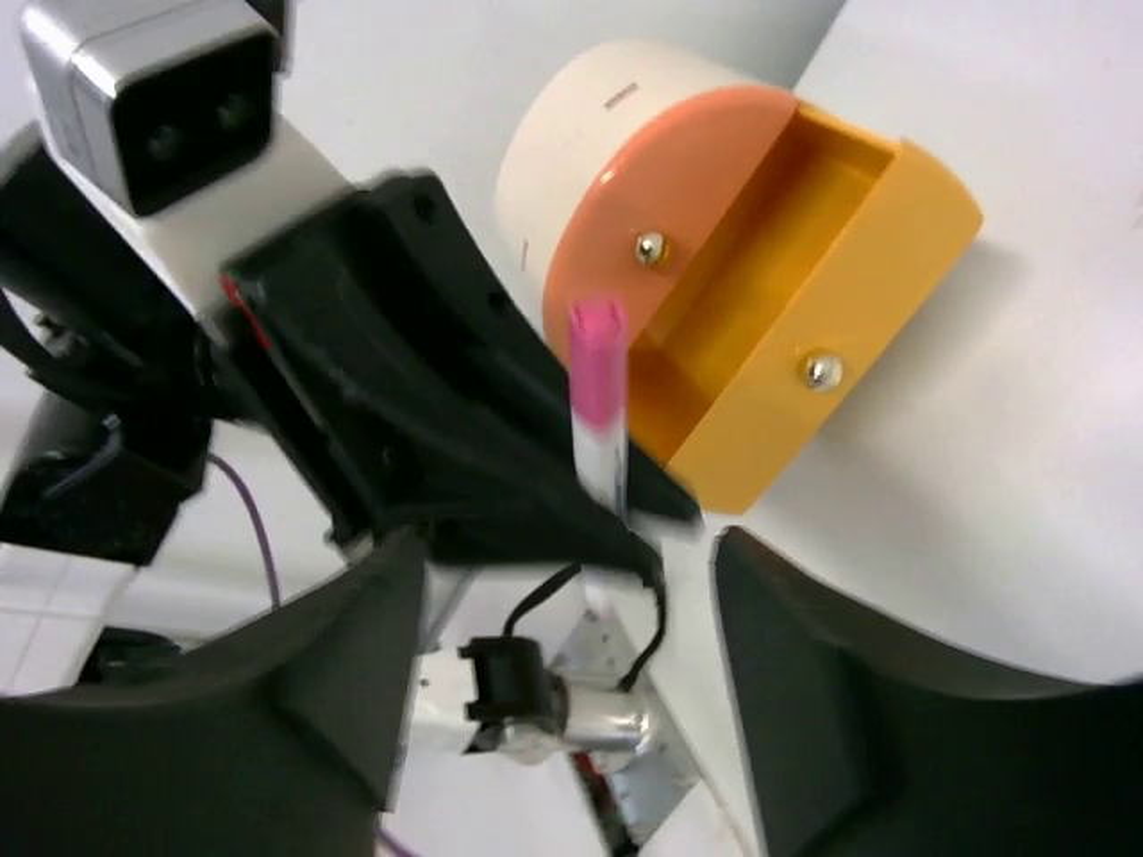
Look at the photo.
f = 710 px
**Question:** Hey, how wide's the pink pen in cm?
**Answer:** Roughly 1.3 cm.

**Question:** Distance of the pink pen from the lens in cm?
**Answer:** Roughly 15.2 cm.

